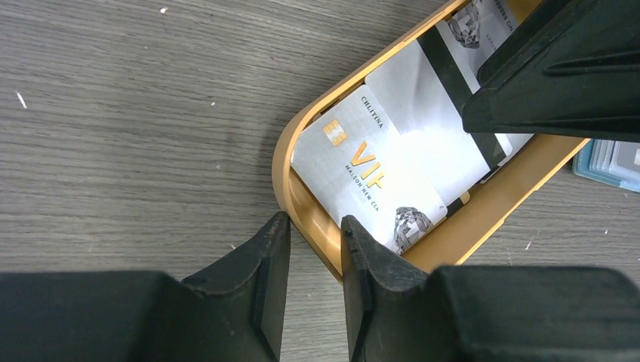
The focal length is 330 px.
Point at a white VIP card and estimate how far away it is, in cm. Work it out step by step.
Location: (354, 164)
Edges: (326, 210), (408, 149)
Span in pixels = √((408 - 326)² + (210 - 149)²) = 102 px
Real span ≈ 5.4 cm
Depth = focal length · real span / span in pixels = 330 · 5.4 / 102 = 17.5 cm
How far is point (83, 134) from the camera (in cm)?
14.1
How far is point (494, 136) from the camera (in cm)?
18.3
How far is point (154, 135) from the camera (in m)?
0.149
